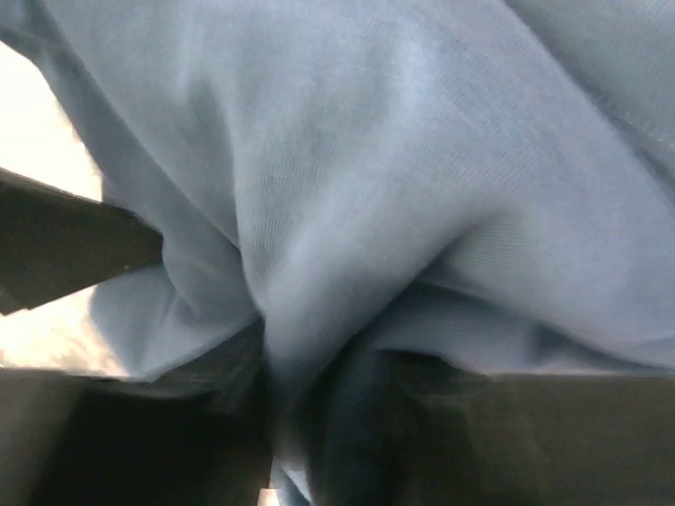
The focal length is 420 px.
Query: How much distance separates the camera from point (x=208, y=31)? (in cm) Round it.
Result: 11 cm.
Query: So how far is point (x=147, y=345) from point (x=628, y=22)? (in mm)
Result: 188 mm.
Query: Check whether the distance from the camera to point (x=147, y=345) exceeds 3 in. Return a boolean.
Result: True
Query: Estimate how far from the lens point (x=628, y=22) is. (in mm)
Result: 84 mm.
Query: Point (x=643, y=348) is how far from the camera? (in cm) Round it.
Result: 11 cm.
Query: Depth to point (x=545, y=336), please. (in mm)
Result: 113 mm.
